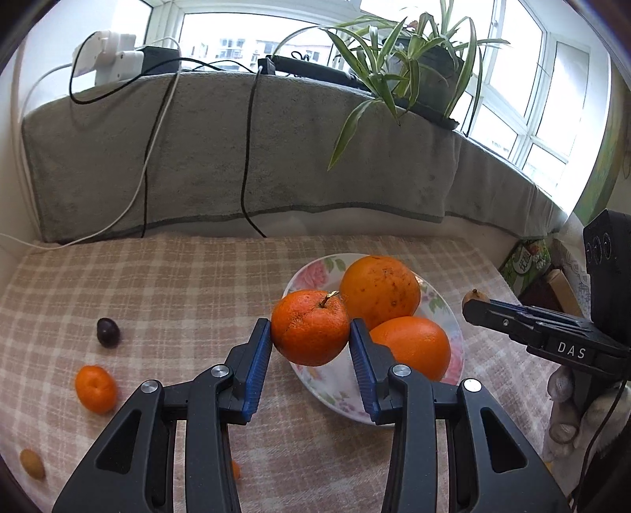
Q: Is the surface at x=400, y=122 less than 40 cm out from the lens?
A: Yes.
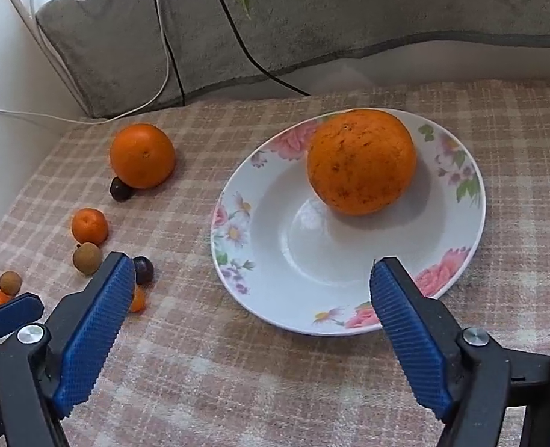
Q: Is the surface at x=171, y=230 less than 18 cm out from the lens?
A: No.
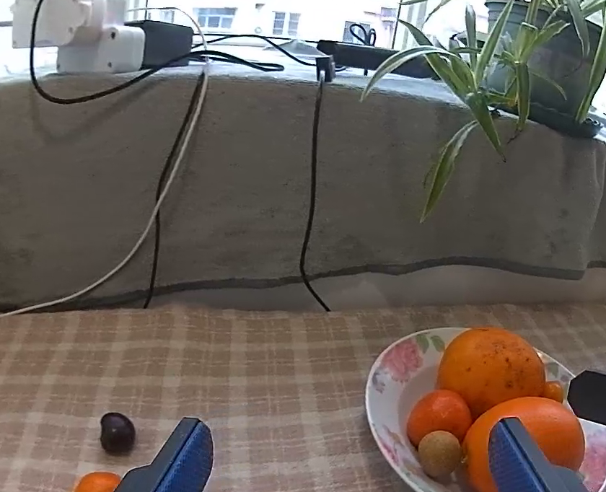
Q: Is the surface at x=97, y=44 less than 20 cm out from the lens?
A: No.
